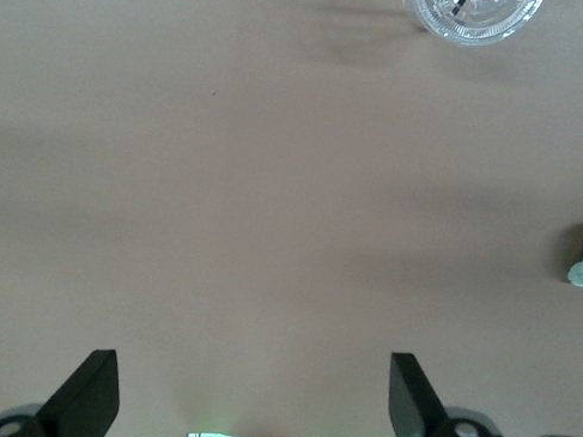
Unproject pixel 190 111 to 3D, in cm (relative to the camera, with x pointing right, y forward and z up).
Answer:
(-11.1, 50.5, 11.8)

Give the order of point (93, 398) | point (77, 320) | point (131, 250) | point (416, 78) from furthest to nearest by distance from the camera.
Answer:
point (77, 320), point (131, 250), point (416, 78), point (93, 398)

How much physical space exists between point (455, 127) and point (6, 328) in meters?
0.62

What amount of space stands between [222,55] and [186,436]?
0.52 meters

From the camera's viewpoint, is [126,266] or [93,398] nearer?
[93,398]

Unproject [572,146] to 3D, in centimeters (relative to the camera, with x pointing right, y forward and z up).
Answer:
(31.1, 50.6, 7.9)

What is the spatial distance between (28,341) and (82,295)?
0.361 feet

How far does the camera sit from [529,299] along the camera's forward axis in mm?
572

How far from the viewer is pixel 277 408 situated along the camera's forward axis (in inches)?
25.19

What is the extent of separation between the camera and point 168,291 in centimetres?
58.3

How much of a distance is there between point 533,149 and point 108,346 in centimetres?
57.5

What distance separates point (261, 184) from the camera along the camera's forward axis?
53.2 centimetres

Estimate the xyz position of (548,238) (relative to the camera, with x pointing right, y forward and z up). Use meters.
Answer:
(0.302, 0.544, -0.024)

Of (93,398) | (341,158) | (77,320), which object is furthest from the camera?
(77,320)

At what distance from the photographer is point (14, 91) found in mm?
503

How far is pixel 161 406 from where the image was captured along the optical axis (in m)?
0.65

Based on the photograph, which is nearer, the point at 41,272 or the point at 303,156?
the point at 303,156

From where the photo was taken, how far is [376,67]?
48.4cm

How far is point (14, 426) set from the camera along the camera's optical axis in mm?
109

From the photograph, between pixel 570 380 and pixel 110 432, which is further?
pixel 110 432

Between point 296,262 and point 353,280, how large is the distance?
0.07 metres

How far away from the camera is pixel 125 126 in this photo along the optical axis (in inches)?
20.19

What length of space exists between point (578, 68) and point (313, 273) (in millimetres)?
367
